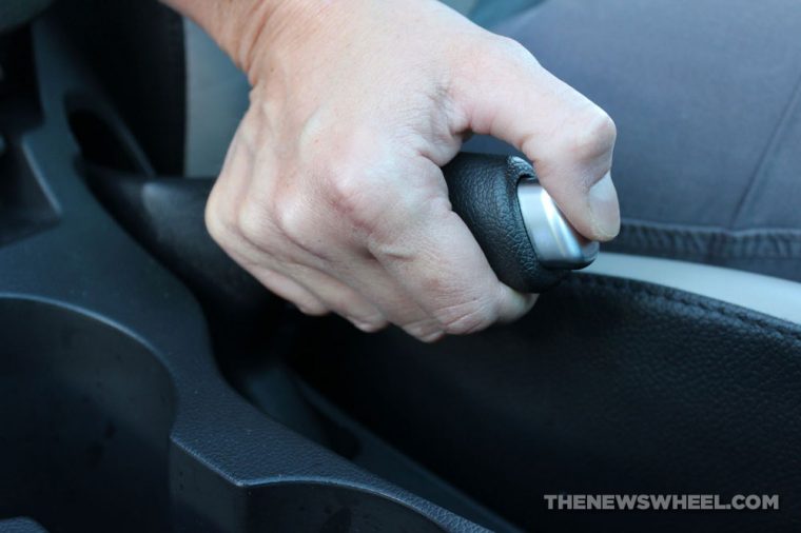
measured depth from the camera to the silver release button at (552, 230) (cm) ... 39.0
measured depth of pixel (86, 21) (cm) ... 54.4
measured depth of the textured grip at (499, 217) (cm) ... 39.4
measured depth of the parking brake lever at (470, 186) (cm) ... 39.9
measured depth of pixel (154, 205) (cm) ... 48.8
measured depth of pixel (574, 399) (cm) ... 43.4
